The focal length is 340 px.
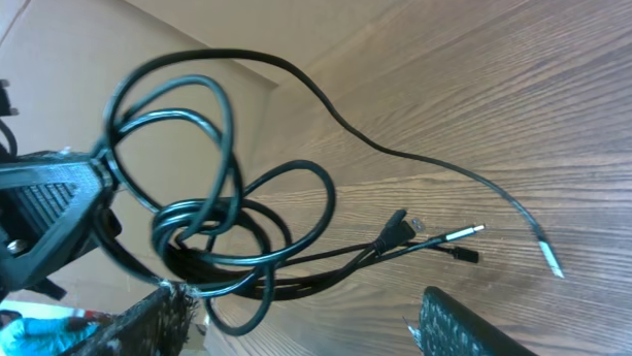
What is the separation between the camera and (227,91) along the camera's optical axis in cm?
106.3

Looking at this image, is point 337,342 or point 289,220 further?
point 289,220

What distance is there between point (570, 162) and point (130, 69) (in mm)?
1007

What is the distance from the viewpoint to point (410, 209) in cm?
46.5

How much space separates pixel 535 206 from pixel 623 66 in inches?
5.84

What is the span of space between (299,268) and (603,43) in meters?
0.538

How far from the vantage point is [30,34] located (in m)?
0.811

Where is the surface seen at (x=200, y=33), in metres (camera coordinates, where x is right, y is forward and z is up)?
(-0.319, 0.913, 0.398)

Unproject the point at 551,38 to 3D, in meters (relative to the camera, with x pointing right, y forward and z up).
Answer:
(0.264, 0.378, 0.156)

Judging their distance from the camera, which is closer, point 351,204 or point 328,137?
point 351,204

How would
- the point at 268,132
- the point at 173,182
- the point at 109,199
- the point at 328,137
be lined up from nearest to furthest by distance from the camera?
the point at 109,199
the point at 328,137
the point at 173,182
the point at 268,132

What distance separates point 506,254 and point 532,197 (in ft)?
0.206

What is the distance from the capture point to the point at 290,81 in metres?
1.009

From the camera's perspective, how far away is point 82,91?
0.851m

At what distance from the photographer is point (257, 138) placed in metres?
1.082

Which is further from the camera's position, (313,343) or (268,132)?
(268,132)

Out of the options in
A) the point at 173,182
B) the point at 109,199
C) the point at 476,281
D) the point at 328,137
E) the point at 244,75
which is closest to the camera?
the point at 109,199

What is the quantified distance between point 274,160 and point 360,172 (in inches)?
15.02

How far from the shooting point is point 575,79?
34.3cm

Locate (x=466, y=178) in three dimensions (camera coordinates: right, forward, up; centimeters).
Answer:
(18.2, 40.9, 0.0)

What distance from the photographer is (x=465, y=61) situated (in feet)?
1.543

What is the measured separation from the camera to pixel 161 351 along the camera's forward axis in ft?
0.254

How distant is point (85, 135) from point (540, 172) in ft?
3.175
